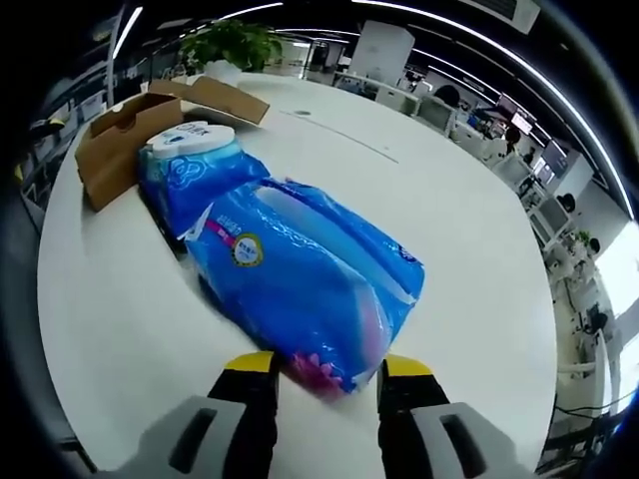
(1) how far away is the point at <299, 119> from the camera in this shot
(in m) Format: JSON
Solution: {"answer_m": 0.367}
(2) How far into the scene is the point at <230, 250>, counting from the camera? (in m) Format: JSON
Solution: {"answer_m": 0.104}
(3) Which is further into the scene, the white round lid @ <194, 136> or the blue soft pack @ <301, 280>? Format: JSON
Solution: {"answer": "white round lid"}
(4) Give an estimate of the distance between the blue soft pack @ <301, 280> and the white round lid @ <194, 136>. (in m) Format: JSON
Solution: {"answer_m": 0.152}
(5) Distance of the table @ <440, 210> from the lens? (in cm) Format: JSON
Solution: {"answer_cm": 27.5}
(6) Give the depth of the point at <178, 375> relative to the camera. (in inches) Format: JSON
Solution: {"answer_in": 3.6}
